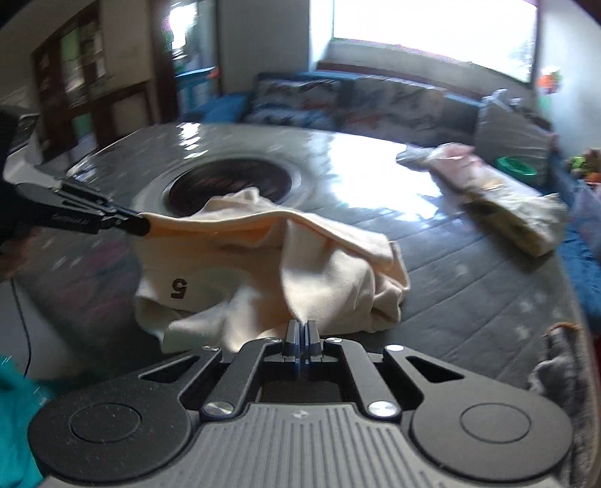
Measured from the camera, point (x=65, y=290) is 285 mm away.
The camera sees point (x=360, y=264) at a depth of 217 mm.
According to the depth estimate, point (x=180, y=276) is 265 mm from the camera.
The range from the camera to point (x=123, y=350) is 233 mm.
